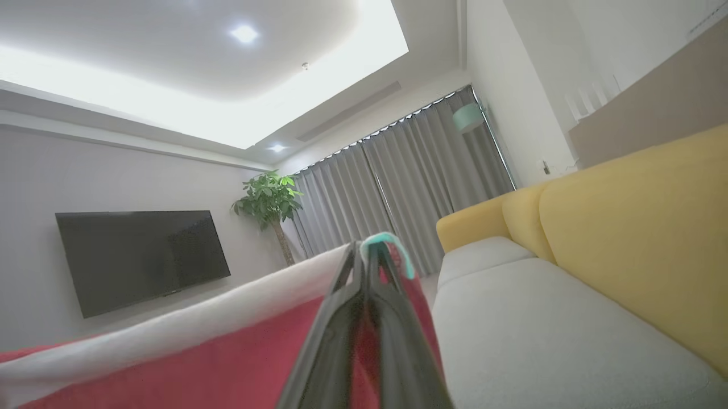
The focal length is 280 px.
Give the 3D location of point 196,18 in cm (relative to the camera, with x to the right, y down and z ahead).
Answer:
(-117.5, -146.6, 189.8)

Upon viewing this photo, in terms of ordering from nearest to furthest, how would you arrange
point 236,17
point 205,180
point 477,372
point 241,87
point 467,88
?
point 477,372
point 236,17
point 241,87
point 205,180
point 467,88

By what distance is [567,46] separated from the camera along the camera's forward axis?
1439 mm

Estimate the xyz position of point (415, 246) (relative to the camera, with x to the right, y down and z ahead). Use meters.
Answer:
(0.676, 0.250, 3.731)

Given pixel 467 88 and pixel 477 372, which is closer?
pixel 477 372

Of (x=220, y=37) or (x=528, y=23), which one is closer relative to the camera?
(x=528, y=23)

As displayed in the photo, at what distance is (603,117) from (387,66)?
2.390m

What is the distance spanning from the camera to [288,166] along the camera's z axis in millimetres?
4292

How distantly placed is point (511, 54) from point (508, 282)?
1.513 m

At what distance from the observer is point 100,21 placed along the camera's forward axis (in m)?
1.669

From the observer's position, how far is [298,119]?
3.427 m

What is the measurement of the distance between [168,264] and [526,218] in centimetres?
266.4

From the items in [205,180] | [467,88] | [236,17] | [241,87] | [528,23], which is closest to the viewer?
[528,23]

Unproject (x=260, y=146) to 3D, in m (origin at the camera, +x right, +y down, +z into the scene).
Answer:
(-1.401, -1.086, 3.759)

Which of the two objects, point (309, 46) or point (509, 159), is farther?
point (509, 159)

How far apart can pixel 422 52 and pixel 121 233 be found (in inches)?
127.24

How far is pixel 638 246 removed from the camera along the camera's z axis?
568 mm

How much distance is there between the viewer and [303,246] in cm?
430.9

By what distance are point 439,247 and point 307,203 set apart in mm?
2038

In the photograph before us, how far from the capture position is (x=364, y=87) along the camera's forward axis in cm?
325.9

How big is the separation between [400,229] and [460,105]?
1.728 metres

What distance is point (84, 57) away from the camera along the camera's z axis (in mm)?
1851

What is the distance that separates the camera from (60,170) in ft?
6.315
